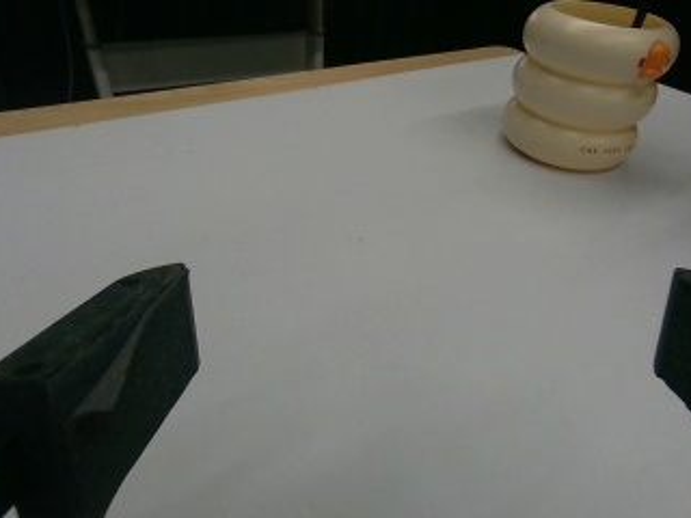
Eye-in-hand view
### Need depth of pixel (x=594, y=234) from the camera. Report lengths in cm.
27.9 cm.

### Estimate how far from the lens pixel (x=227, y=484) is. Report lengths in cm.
15.5 cm.

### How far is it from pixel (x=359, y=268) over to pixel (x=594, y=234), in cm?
15.3 cm.

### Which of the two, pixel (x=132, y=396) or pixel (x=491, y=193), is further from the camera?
Pixel (x=491, y=193).

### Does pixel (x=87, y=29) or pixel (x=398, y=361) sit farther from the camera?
Pixel (x=87, y=29).

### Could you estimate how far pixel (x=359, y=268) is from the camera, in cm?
24.3 cm.

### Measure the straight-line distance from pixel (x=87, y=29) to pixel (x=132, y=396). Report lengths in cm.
164.4 cm.

